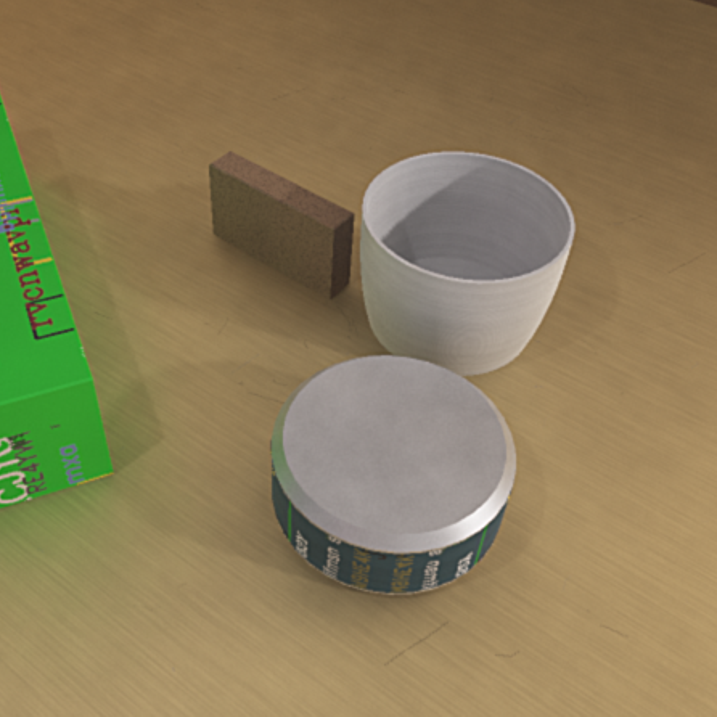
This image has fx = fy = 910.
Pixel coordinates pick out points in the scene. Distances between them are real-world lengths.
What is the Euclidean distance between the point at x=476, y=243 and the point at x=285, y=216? 3.6 inches.
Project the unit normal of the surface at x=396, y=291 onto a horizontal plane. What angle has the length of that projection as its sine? 88°.
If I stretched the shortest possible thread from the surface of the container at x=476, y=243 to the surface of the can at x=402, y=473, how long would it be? 0.7 inches.
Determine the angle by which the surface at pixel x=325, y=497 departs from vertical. 89°.
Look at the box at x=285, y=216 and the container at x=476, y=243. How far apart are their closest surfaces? 0.2 inches.
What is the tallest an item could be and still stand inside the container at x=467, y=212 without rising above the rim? 2.1 inches.
